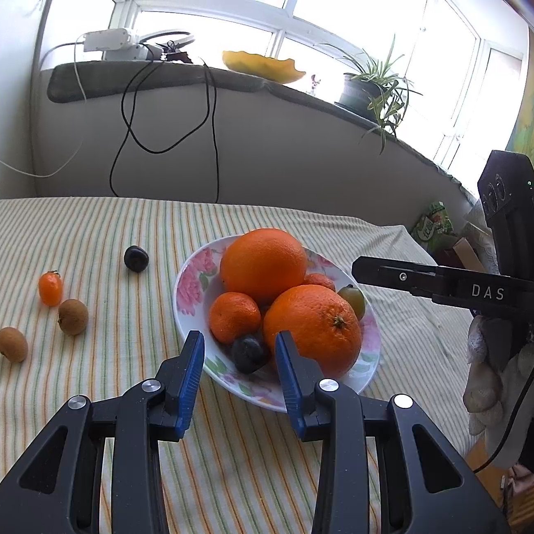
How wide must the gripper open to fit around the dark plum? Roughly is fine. 23 mm
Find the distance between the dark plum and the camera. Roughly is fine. 147 mm
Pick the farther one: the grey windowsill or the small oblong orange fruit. the grey windowsill
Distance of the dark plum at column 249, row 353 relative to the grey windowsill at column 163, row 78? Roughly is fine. 459 mm
